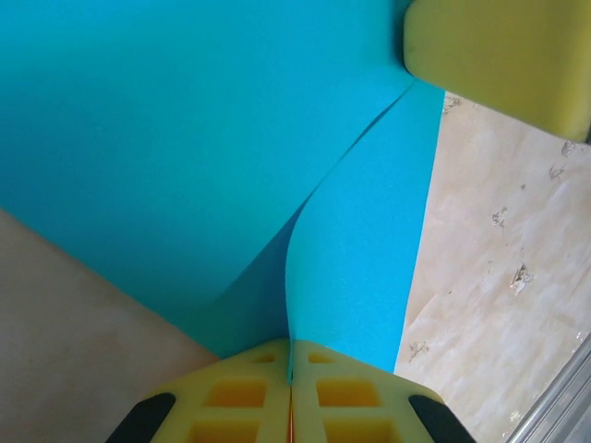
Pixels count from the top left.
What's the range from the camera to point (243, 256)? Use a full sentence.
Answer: The picture puts point (243, 256) at a depth of 7.9 cm.
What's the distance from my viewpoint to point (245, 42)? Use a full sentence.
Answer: In this image, the depth of point (245, 42) is roughly 6.7 cm.
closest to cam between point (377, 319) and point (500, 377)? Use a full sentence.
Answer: The nearer to the camera, of point (377, 319) and point (500, 377), is point (377, 319).
